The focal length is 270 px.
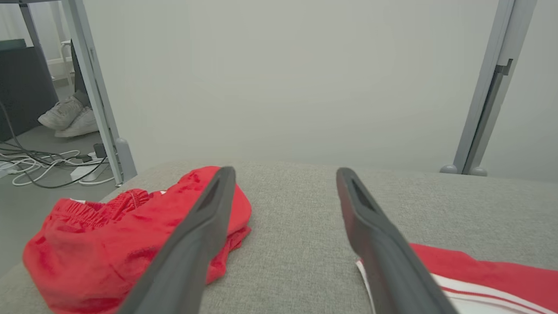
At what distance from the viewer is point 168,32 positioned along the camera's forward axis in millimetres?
675

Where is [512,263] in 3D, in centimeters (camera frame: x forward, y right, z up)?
(21.3, 20.2, -9.3)

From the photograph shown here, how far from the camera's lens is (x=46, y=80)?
1750 millimetres

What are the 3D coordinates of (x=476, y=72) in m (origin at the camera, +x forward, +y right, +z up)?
(0.546, 0.430, 0.185)

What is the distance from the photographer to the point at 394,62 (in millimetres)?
578

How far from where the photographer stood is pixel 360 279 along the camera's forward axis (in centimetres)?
21.9

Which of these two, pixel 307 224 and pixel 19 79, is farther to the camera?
pixel 19 79

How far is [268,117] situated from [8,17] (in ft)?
7.204

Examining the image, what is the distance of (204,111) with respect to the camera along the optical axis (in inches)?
29.66

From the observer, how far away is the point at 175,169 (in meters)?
0.455

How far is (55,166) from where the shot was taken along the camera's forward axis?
1.254 meters

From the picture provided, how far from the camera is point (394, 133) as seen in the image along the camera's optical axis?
25.48 inches

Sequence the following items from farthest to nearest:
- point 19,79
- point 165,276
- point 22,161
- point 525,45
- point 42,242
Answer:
point 19,79
point 22,161
point 525,45
point 42,242
point 165,276

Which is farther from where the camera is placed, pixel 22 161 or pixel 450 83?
pixel 22 161

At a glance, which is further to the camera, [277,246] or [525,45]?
[525,45]

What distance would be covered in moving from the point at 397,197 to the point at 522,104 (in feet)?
1.590

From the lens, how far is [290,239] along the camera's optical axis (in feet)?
0.871

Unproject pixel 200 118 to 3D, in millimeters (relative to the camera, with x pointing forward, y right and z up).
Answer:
(766, -221, 109)

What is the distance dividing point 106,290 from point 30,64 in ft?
6.993

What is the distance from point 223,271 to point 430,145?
60.3 centimetres

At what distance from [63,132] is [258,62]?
4.662ft

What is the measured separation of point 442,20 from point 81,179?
1380mm

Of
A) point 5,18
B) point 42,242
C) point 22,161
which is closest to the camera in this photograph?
point 42,242
